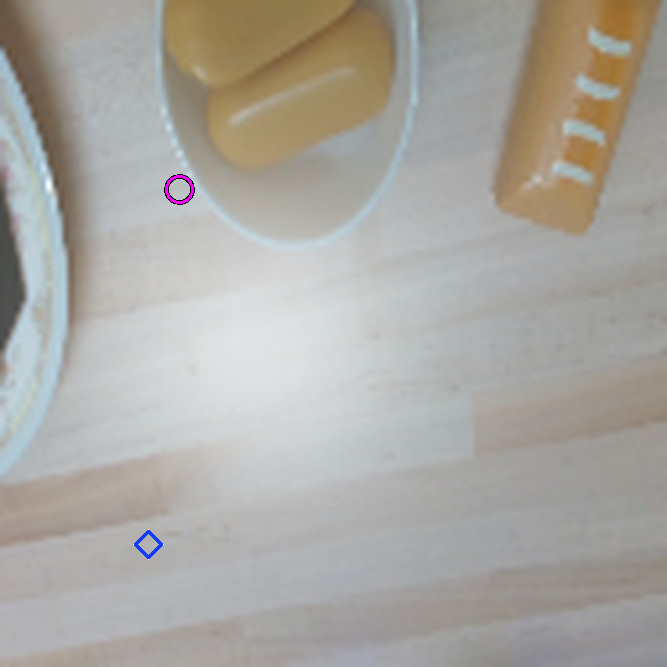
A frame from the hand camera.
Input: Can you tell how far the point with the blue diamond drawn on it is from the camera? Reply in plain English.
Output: From the lens, the point with the blue diamond drawn on it is about 41.9 centimeters away.
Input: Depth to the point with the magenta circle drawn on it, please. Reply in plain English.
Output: The z-distance from the camera to the point with the magenta circle drawn on it is 33.1 centimeters.
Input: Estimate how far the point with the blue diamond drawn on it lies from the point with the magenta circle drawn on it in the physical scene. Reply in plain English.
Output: As the crow flies, the point with the magenta circle drawn on it to the point with the blue diamond drawn on it is 18.5 centimeters.
